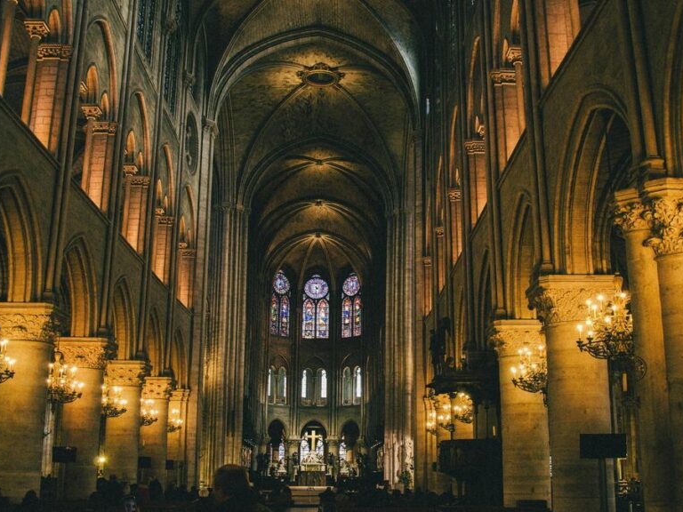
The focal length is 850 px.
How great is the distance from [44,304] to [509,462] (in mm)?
10123

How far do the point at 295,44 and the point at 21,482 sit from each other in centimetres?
2697

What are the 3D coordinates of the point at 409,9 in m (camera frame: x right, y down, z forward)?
(2.70, -9.83, 33.89)

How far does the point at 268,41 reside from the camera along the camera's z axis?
1517 inches

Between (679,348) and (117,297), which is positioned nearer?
(679,348)

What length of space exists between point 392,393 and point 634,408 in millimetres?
18706

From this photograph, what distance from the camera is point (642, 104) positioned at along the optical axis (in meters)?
10.7

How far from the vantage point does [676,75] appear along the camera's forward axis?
33.3ft

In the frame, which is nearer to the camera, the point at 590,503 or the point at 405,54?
the point at 590,503

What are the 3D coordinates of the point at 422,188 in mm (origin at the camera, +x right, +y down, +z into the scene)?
(3433, -2842, 36021)

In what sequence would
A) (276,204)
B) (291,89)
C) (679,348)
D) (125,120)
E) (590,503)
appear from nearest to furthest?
(679,348)
(590,503)
(125,120)
(291,89)
(276,204)

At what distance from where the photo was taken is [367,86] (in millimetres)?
43616

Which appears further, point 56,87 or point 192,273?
point 192,273

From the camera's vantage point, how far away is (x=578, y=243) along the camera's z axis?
14.7m

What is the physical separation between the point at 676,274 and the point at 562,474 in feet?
18.0

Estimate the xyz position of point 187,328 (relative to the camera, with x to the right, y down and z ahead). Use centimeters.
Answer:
(-624, 293, 3399)

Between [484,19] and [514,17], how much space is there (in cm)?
249

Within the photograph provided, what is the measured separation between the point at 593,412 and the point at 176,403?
71.2 feet

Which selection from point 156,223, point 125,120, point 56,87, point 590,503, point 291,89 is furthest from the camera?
point 291,89

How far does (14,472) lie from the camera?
656 inches

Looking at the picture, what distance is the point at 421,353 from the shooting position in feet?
117

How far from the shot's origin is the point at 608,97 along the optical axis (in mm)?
12301

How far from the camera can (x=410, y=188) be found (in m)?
45.3
